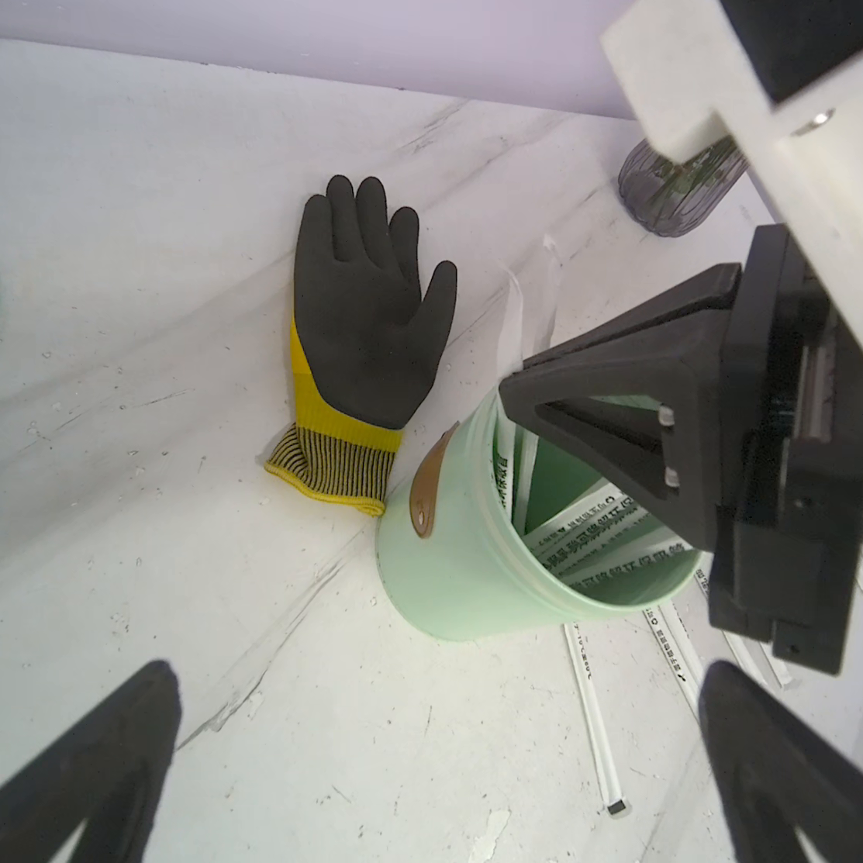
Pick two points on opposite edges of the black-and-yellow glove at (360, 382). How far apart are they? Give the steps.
Actual size: about 22.0 cm
Opposite edges: (343, 503), (386, 201)
Size in pixels = sqrt((386 - 343)^2 + (503 - 201)^2) = 305 px
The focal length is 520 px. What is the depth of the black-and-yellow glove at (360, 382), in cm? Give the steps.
Distance = focal length * actual size / size in pixels = 520 * 22.0 / 305 = 37.5 cm
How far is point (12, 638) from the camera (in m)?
0.241
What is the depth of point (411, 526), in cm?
27.1
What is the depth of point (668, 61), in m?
0.093
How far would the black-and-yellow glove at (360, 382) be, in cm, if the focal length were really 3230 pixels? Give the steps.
Distance = focal length * actual size / size in pixels = 3230 * 22.0 / 305 = 233.0 cm
